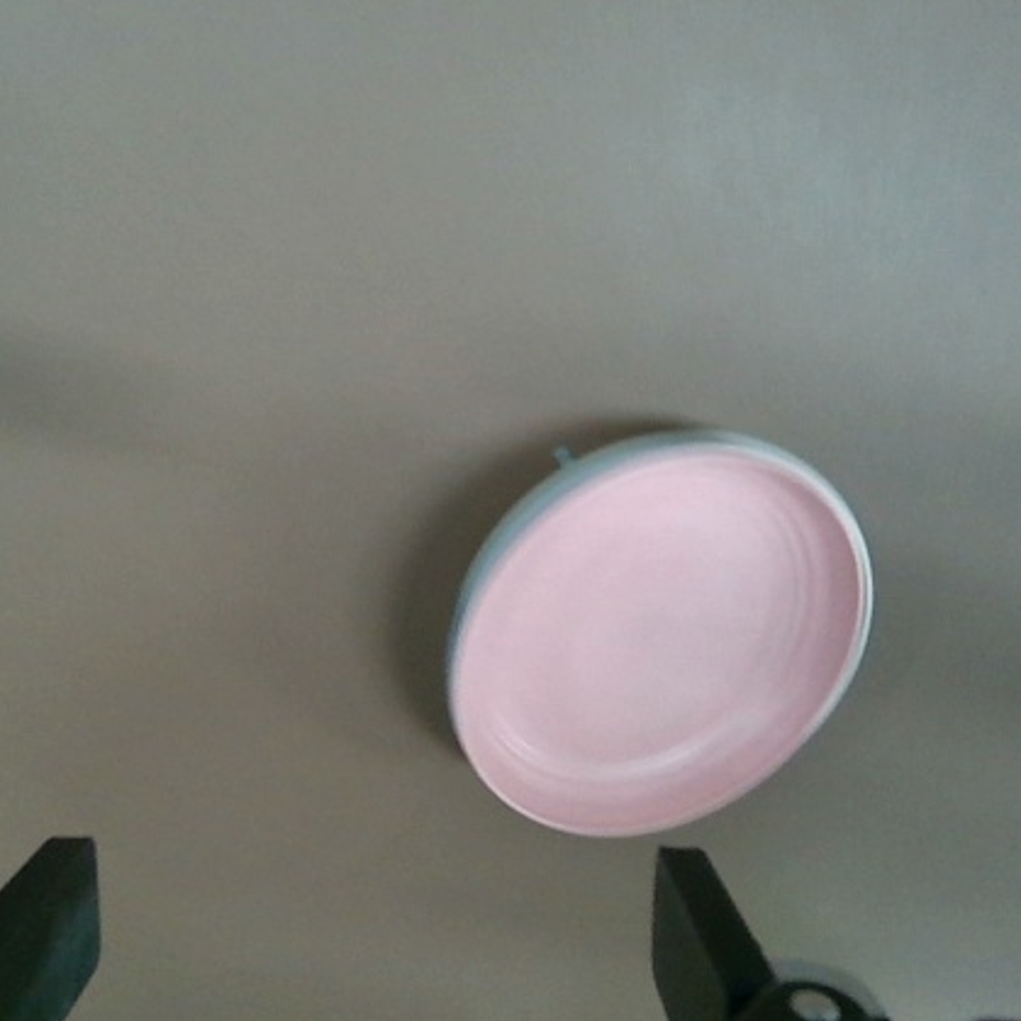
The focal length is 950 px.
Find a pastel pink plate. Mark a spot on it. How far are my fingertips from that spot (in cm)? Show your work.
Where the fingertips would meet: pixel (377, 896), depth ~ 16.4 cm
Pastel pink plate: pixel (664, 615), depth ~ 43.2 cm
Ahead = object depth - fingertip depth = 43.2 - 16.4 = 26.8 cm
Right of the fingertips ~ 11.4 cm
Down from the fingertips ~ -2.7 cm
Straight-line distance = sqrt(ahead**2 + right**2 + down**2) = sqrt(26.8**2 + 11.4**2 + (-2.7)**2) = 29.2 cm
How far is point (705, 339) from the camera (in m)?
0.399
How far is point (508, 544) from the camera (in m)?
0.391
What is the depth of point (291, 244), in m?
0.365
